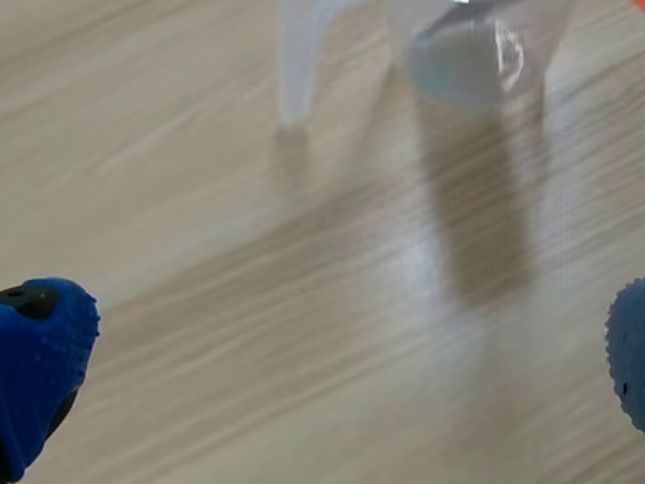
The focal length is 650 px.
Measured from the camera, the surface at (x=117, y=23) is 37 cm away.
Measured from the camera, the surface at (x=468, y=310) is 27 cm away.
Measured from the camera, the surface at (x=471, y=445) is 24 cm away.
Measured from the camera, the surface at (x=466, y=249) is 28 cm away.
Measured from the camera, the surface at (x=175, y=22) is 37 cm away.
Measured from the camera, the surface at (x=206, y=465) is 24 cm away.
